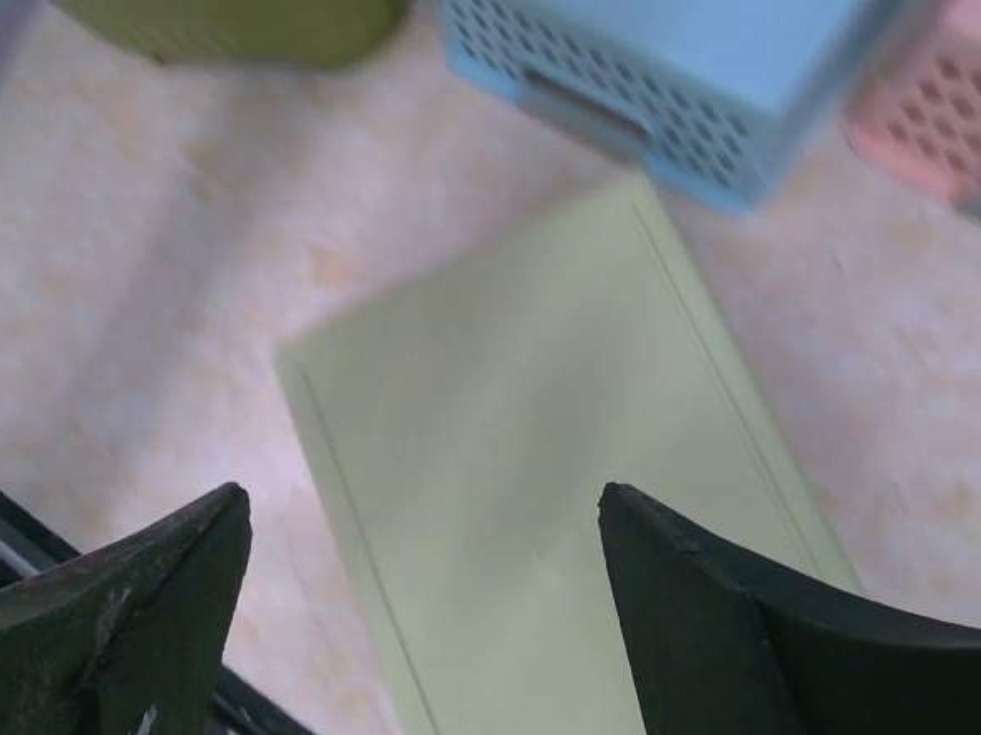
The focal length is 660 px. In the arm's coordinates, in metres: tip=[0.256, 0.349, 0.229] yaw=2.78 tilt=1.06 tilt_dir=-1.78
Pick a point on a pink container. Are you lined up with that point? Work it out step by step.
Pink container: at (916, 126)
Spot straight below the gripper: (516, 506)
Error right in the image ~ 0.183 m
Error up in the image ~ 0.175 m
Image right, in the arm's axes = (cos(yaw), sin(yaw)) = (cos(2.78), sin(2.78)) = (-0.935, 0.354)
Image up, in the arm's axes = (-sin(yaw), cos(yaw)) = (-0.354, -0.935)
Move = error right * image right + error up * image up = 0.183 * (-0.935, 0.354) + 0.175 * (-0.354, -0.935) = (-0.233, -0.099) m
New position = tip + move = (0.256, 0.349) + (-0.233, -0.099) = (0.023, 0.250) m
Distance to move = sqrt((-0.233)**2 + (-0.099)**2) = 0.253 m
Lined up (within 0.02 m)? 0.253 >= 0.02, so no
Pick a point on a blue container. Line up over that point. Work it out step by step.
Blue container: at (710, 91)
Spot straight below the gripper: (516, 506)
Error right in the image ~ 0.087 m
Error up in the image ~ 0.175 m
Image right, in the arm's axes = (cos(yaw), sin(yaw)) = (cos(2.78), sin(2.78)) = (-0.935, 0.354)
Image up, in the arm's axes = (-sin(yaw), cos(yaw)) = (-0.354, -0.935)
Move = error right * image right + error up * image up = 0.087 * (-0.935, 0.354) + 0.175 * (-0.354, -0.935) = (-0.143, -0.133) m
New position = tip + move = (0.256, 0.349) + (-0.143, -0.133) = (0.113, 0.216) m
Distance to move = sqrt((-0.143)**2 + (-0.133)**2) = 0.195 m
Lined up before moving (within 0.02 m)? 0.195 >= 0.02, so no
